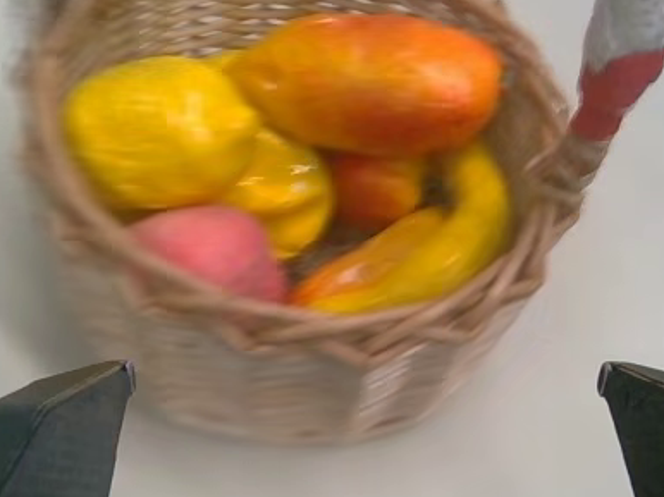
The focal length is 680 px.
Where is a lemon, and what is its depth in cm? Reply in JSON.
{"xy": [162, 129], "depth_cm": 22.2}
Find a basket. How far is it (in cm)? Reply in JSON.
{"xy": [238, 367], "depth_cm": 20.7}
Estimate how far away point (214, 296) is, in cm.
18.9
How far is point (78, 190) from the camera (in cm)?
20.4
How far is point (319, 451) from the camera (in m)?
0.27
